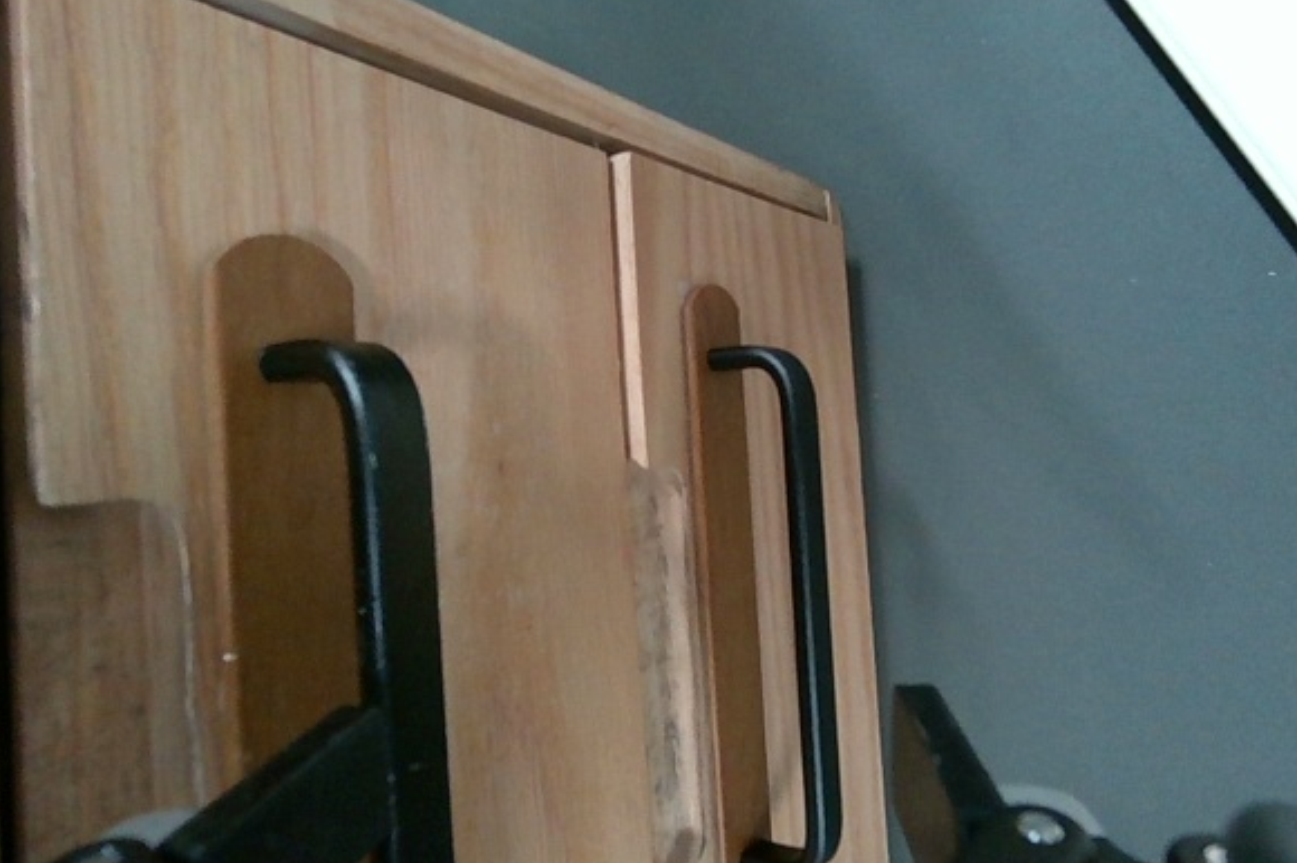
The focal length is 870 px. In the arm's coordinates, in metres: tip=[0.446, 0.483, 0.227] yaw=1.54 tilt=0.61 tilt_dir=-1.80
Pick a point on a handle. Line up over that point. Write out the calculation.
Handle: at (770, 861)
Going straight down, the gripper lands at: (997, 521)
Offset right in the image ~ -0.035 m
Offset up in the image ~ -0.091 m
Image right, in the arm's axes = (cos(yaw), sin(yaw)) = (cos(1.54), sin(1.54)) = (0.031, 1.000)
Image up, in the arm's axes = (-sin(yaw), cos(yaw)) = (-1.000, 0.031)
Move = offset right * image right + offset up * image up = -0.035 * (0.031, 1.000) + (-0.091) * (-1.000, 0.031) = (0.090, -0.038) m
Goal = tip + move = (0.446, 0.483) + (0.090, -0.038) = (0.536, 0.445) m
Distance to move = sqrt(0.090**2 + (-0.038)**2) = 0.098 m
Already lined up (within 0.02 m)? 0.098 >= 0.02, so no
